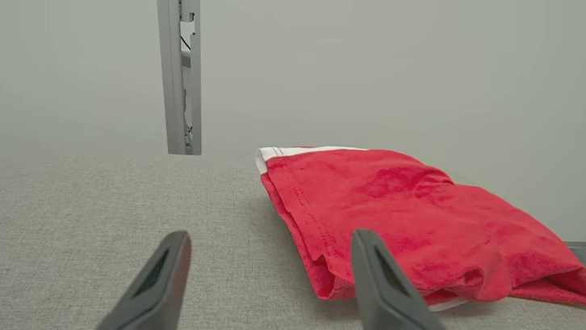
Of the two, the point at 484,173 and the point at 240,69, the farther is the point at 484,173.
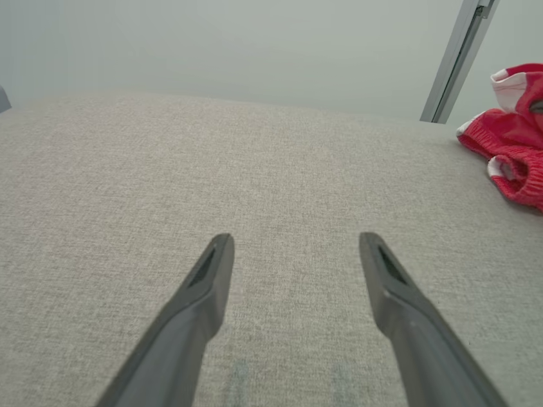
Of the two, the point at 255,281 and the post at 462,44, the farther is the post at 462,44.
